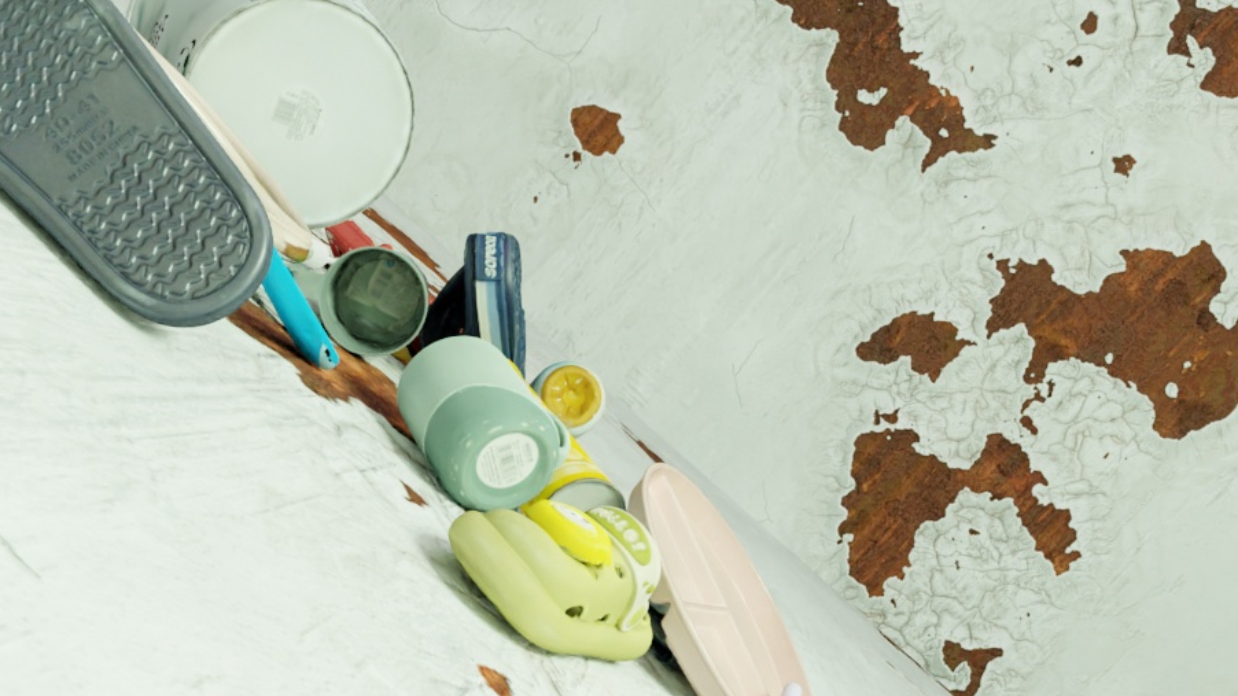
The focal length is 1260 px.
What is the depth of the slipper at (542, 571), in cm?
70.5
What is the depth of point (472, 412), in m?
0.796
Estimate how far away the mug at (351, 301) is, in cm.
100.5
